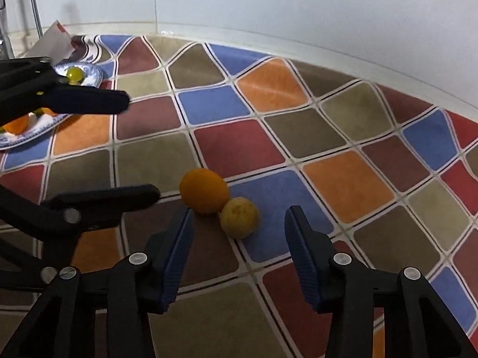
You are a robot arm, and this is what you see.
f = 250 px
[INFO] 3D distance between the yellow fruit at (239, 215) and the blue-and-white plate at (41, 125): 25.7 cm.
[INFO] the yellow fruit at (239, 215) depth from viewpoint: 14.8 cm.
[INFO] width of the yellow fruit at (239, 215) in scene: 2.5 cm.
[INFO] lens-to-blue-and-white plate at (41, 125) distance: 22.4 cm.
